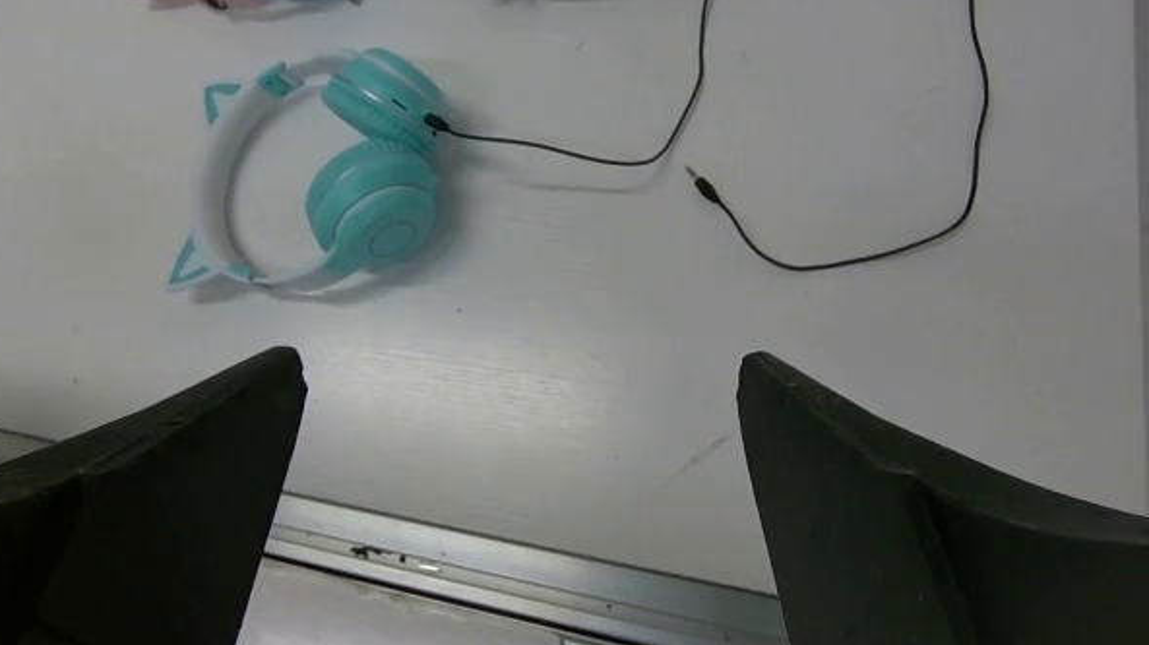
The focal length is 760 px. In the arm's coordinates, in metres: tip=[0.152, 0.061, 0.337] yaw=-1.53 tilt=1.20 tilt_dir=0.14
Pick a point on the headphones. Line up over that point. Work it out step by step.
Headphones: at (371, 212)
Where the gripper would land: (675, 467)
Error right in the image ~ -0.172 m
Error up in the image ~ 0.151 m
Image right, in the arm's axes = (cos(yaw), sin(yaw)) = (cos(-1.53), sin(-1.53)) = (0.041, -0.999)
Image up, in the arm's axes = (-sin(yaw), cos(yaw)) = (0.999, 0.041)
Move = error right * image right + error up * image up = -0.172 * (0.041, -0.999) + 0.151 * (0.999, 0.041) = (0.144, 0.178) m
New position = tip + move = (0.152, 0.061) + (0.144, 0.178) = (0.296, 0.239) m
Distance to move = sqrt(0.144**2 + 0.178**2) = 0.229 m
Lined up before the move (within 0.02 m)? 0.229 >= 0.02, so no
